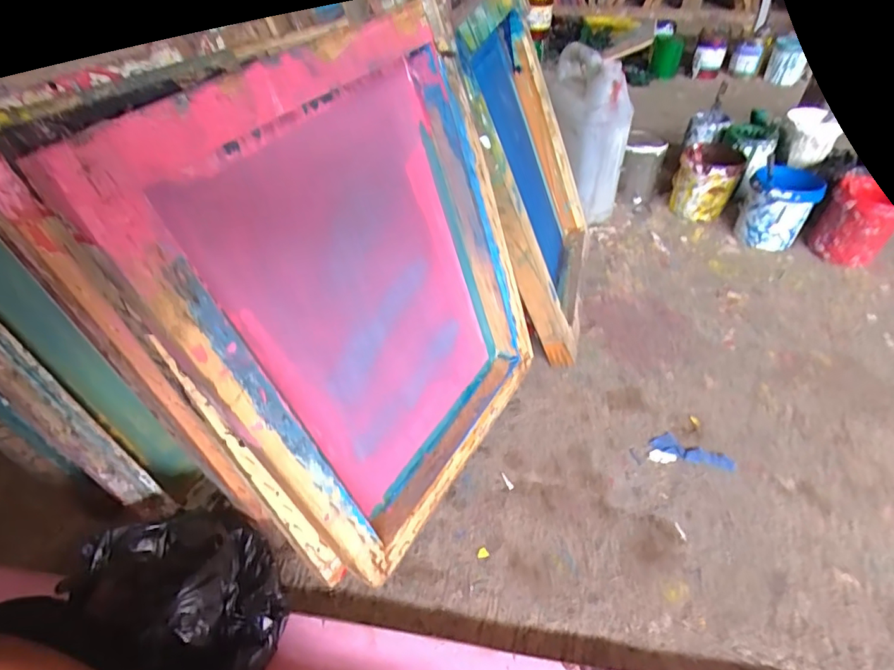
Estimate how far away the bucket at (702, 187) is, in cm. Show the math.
Edge pixels: (719, 142), (693, 222)
Real size ≈ 18.4 cm
Apparent size = sqrt((719 - 693)^2 + (222 - 142)^2) = 84 px
Focal length ≈ 490 px
Distance = focal length * real size / apparent size = 490 * 18.4 / 84 = 107.3 cm
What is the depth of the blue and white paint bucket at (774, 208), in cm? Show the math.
Edge pixels: (794, 168), (764, 251)
Real size ≈ 17.9 cm
Apparent size = sqrt((794 - 764)^2 + (251 - 168)^2) = 88 px
Distance = focal length * real size / apparent size = 490 * 17.9 / 88 = 99.7 cm
